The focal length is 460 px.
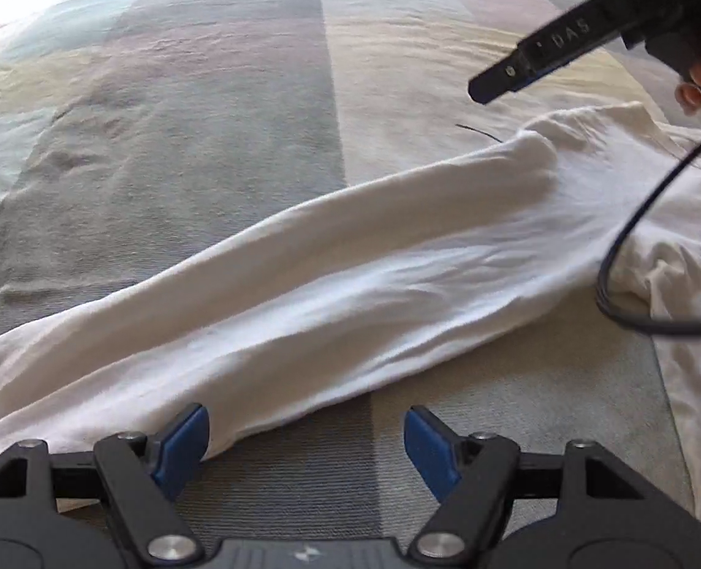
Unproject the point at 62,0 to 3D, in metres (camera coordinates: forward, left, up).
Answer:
(0.520, 0.446, 0.471)

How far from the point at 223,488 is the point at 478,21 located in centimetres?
50.8

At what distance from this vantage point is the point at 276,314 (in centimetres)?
20.1

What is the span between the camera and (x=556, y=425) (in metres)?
0.18

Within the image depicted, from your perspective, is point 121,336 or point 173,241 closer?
point 121,336

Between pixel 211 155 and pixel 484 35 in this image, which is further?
pixel 484 35

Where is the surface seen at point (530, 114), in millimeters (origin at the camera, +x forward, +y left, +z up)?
(332, -148, 138)

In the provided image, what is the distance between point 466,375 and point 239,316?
0.349ft

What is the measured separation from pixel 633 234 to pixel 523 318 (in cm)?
12.1

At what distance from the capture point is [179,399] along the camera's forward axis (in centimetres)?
16.4

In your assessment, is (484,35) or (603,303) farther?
(484,35)

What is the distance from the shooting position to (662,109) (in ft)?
1.23

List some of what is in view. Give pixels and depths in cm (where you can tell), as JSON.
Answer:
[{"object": "white shirt", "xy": [433, 285], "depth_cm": 22.2}, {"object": "bed cover", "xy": [201, 76], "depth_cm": 33.5}, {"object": "black cable", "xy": [605, 272]}]

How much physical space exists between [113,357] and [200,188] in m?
0.11

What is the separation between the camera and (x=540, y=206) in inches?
10.55

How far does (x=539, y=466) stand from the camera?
9.0 cm

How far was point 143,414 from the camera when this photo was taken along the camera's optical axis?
6.38 inches

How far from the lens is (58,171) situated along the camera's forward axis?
0.865 feet
